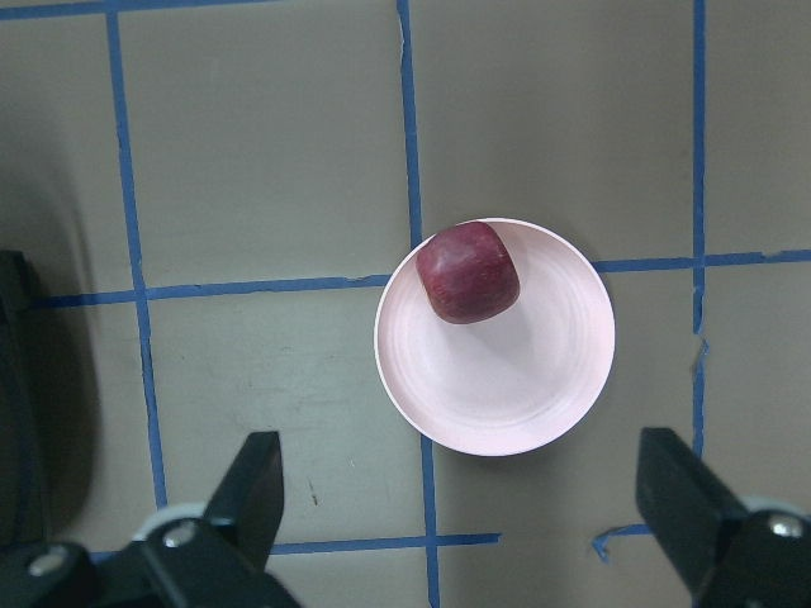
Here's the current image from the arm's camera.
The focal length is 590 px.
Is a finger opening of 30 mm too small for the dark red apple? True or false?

True

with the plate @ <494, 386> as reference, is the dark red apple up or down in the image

Up

